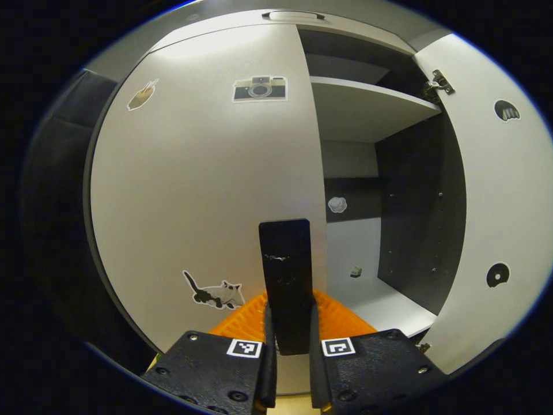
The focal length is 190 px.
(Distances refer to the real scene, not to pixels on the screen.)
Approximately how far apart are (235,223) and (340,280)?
15.88 inches

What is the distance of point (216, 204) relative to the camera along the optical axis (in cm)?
13.2

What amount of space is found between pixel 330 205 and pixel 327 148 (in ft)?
0.510

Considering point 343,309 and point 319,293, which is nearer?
point 343,309

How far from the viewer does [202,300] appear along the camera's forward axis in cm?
13.6

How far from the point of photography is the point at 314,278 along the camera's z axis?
5.30 inches

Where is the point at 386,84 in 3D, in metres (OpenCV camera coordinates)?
(0.238, -0.320, 0.269)

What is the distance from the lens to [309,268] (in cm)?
10.4

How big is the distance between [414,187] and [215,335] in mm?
380

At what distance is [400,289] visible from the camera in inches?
12.23

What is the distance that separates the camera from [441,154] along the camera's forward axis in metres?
0.190

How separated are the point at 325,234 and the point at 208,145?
11.9 cm

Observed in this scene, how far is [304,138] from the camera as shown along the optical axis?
0.130 meters

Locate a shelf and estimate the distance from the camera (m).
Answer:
[371,109], 0.221 m

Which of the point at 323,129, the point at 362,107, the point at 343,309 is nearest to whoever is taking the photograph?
the point at 343,309

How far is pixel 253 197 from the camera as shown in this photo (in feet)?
0.433

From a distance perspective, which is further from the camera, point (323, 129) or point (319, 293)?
point (323, 129)

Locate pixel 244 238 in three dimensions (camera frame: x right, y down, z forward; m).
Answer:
(-0.024, 0.026, 0.133)
